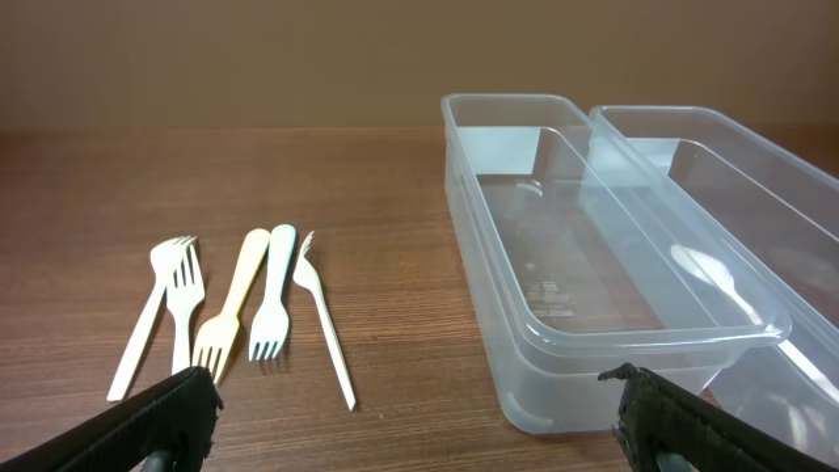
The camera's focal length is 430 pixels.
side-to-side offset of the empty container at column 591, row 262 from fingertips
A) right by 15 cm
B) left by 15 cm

A

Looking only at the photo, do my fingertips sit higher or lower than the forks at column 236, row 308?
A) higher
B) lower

B

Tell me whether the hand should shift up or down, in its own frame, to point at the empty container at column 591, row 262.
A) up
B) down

B

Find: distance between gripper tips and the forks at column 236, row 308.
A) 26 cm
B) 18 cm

A

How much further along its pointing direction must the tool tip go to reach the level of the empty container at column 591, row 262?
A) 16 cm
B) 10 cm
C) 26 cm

C

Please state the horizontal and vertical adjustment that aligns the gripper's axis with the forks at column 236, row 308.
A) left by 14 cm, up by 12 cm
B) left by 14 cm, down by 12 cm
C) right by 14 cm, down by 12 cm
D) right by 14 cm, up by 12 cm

B

